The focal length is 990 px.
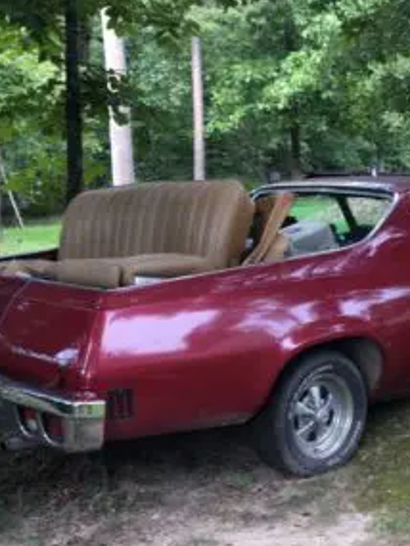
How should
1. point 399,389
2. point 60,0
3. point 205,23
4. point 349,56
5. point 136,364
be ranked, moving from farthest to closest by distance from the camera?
point 205,23 → point 349,56 → point 60,0 → point 399,389 → point 136,364

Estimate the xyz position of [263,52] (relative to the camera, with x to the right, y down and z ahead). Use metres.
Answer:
(1.62, -5.98, 27.37)

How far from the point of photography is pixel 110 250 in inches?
241

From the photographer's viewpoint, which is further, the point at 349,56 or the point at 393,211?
the point at 349,56

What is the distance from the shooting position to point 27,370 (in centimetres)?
462

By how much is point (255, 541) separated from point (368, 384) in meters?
1.34

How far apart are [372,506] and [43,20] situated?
14.1 ft

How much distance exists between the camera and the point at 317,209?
642cm

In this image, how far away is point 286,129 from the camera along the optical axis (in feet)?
94.2

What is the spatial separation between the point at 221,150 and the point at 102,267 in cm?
2784

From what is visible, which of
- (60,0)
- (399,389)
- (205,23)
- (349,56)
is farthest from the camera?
(205,23)

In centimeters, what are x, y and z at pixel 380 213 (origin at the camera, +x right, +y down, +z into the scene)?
(104, -35, 581)

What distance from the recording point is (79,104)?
817cm

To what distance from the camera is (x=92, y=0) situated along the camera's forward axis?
7.98 metres

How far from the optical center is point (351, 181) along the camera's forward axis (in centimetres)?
623

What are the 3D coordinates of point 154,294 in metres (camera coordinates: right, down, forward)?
(-0.23, 0.10, 4.54)

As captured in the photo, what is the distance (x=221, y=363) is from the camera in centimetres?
465

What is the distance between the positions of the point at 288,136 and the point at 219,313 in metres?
26.3

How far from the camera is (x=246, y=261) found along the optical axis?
5.58 metres

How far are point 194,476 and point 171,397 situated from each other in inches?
39.7

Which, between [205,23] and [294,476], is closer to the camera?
[294,476]

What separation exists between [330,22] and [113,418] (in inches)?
823

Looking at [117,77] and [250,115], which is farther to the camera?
[250,115]
